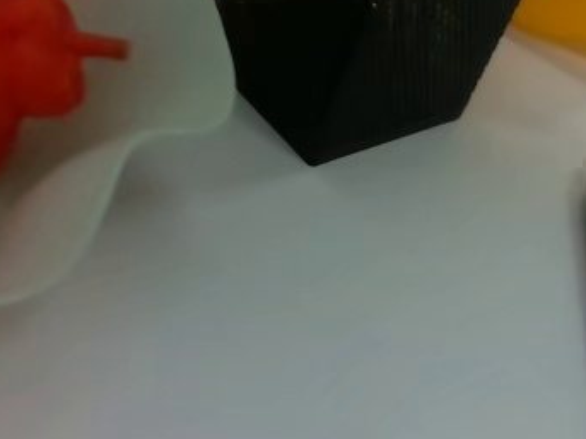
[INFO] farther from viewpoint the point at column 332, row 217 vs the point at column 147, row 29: the point at column 332, row 217
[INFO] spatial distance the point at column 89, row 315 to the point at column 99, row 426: 3.2 centimeters
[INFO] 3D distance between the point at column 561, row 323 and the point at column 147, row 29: 14.5 centimeters
